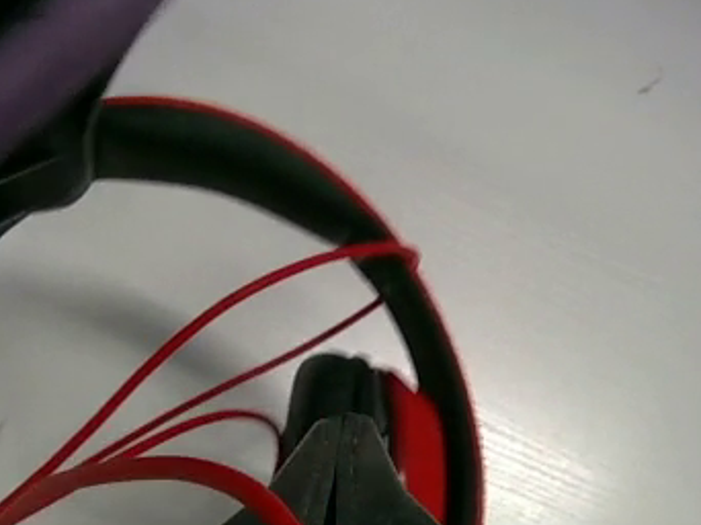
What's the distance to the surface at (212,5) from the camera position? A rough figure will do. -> 426 millimeters
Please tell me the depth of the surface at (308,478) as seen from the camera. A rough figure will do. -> 109 millimeters
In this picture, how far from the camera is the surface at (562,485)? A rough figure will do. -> 367 millimeters
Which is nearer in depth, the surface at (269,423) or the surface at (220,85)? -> the surface at (269,423)
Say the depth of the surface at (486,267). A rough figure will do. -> 402 millimeters
